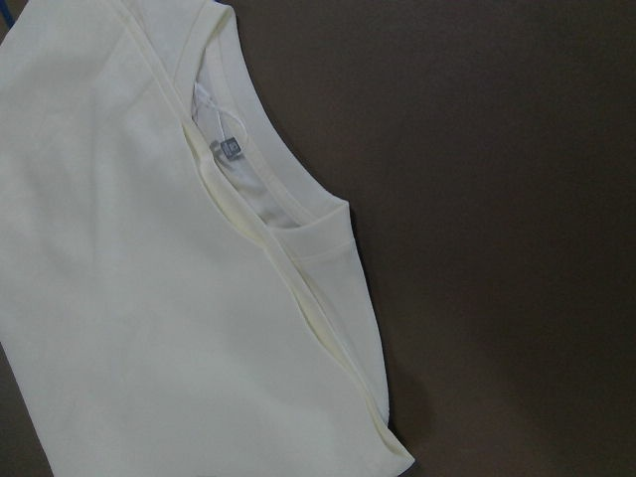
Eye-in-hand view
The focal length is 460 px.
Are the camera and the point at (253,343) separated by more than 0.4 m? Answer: no
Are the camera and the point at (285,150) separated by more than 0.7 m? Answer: no
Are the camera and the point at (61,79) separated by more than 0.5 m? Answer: no
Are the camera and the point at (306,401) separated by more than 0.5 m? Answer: no
